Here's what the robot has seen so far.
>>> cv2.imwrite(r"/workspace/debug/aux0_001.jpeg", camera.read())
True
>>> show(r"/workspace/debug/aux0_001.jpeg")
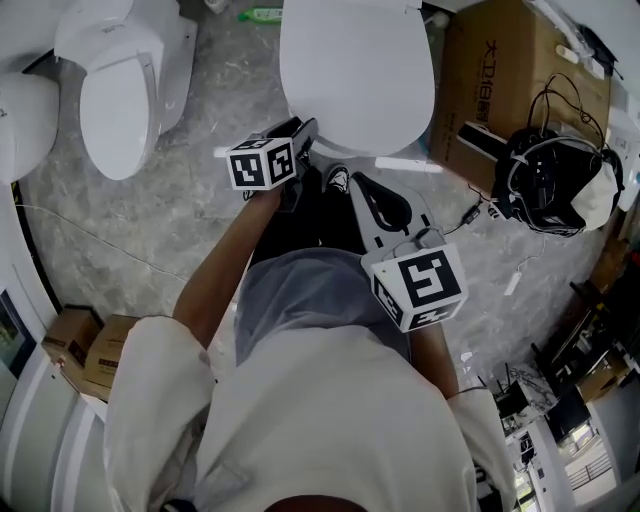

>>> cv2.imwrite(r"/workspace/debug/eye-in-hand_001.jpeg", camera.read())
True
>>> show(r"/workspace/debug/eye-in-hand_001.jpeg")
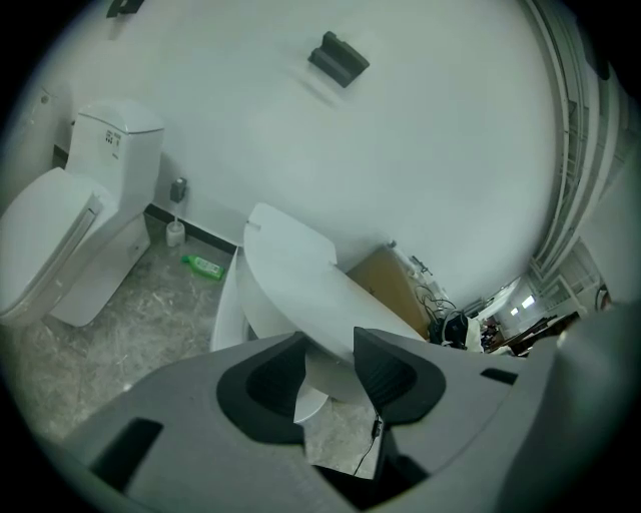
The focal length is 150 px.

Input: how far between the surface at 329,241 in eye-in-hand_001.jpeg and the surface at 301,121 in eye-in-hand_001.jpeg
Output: 52.4 centimeters
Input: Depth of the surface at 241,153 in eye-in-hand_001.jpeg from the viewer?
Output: 49.7 centimeters
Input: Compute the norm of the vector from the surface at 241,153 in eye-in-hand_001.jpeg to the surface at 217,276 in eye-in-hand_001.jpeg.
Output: 61.5 centimeters
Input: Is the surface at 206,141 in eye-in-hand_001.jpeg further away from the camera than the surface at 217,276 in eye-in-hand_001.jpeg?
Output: nope
